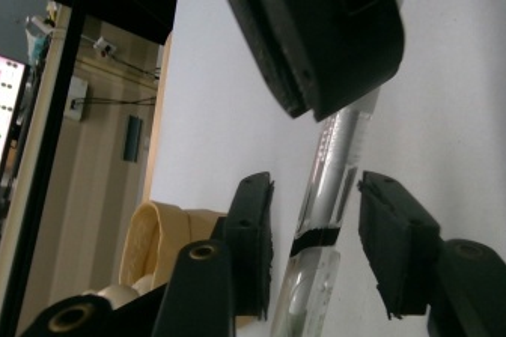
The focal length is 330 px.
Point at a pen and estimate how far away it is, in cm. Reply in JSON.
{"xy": [329, 187], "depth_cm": 8.5}
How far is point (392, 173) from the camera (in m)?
0.168
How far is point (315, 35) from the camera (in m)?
0.061
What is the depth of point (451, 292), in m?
0.063
